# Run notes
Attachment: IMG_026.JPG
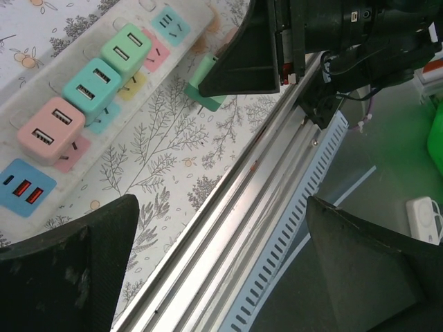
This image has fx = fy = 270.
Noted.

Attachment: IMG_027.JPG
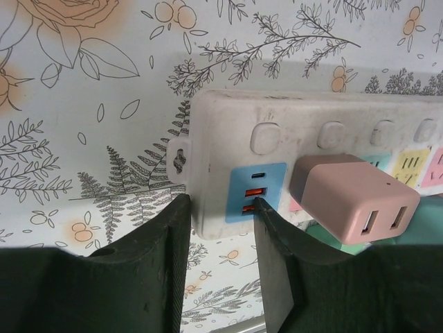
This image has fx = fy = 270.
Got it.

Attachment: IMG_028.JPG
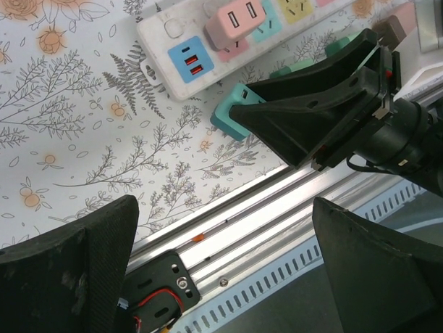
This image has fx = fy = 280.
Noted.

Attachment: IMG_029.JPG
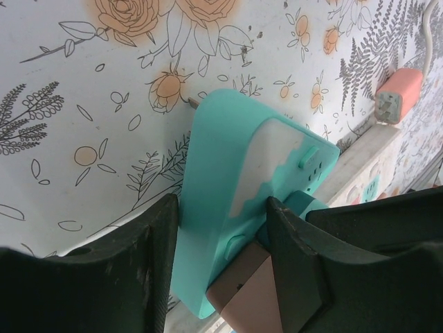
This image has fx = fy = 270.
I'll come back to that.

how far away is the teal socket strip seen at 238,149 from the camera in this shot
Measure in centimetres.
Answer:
11 centimetres
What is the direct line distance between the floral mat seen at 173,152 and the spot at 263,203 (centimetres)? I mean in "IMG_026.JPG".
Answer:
14 centimetres
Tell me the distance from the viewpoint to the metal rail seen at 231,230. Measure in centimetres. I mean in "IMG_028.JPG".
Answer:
33 centimetres
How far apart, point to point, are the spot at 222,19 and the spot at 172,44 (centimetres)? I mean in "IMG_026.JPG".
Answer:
12 centimetres
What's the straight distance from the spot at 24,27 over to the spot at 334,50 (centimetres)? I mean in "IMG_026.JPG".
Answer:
28 centimetres
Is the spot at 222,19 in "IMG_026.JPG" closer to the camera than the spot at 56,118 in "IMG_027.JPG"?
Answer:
no
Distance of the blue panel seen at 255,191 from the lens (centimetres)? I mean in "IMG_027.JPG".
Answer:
15 centimetres
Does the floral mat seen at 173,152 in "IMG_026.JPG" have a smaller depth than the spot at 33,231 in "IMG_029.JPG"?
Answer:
no
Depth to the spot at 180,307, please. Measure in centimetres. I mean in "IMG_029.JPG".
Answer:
19 centimetres
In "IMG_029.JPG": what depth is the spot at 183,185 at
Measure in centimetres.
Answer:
13 centimetres
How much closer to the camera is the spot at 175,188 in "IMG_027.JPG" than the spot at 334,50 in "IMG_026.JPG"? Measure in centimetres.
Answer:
8 centimetres
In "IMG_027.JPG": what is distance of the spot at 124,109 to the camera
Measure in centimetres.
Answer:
13 centimetres
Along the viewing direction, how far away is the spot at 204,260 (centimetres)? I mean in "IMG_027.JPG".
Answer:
20 centimetres
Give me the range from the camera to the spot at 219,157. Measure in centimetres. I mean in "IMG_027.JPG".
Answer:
13 centimetres
